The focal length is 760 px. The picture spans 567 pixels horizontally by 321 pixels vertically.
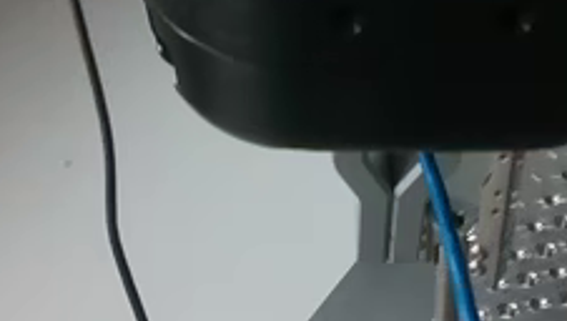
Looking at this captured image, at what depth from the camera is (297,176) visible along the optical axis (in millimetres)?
1370

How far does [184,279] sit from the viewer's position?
1.232 meters

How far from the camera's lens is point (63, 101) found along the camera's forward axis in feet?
5.244

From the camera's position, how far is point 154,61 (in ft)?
5.470

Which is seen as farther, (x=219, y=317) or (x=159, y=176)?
(x=159, y=176)

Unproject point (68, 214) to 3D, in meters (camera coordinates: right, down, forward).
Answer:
(-0.377, 0.096, 1.368)

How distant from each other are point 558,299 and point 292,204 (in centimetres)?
100.2

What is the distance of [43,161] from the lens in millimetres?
1474

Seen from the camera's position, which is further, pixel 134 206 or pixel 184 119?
pixel 184 119

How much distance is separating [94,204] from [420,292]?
43.78 inches

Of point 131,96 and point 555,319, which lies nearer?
point 555,319

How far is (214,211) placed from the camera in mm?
1331

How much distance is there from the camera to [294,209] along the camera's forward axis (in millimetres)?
1313

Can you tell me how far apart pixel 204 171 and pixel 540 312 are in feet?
3.651

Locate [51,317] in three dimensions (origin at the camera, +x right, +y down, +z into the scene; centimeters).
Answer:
(-36.3, 24.7, 121.1)

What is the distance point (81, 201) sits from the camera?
1386 millimetres

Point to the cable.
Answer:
(462, 302)

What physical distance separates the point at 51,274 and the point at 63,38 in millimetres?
680

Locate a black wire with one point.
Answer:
(111, 221)
